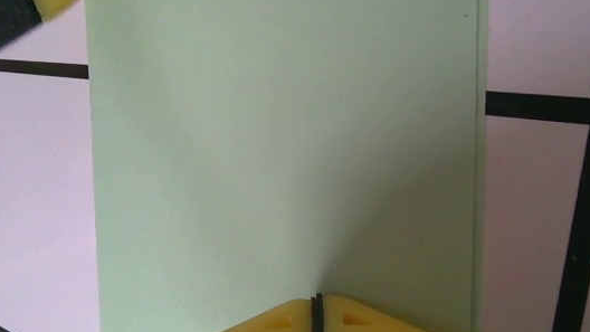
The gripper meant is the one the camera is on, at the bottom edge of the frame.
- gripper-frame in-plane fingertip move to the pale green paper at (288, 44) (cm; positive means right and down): (-0.6, -5.4)
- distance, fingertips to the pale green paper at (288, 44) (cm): 5.8
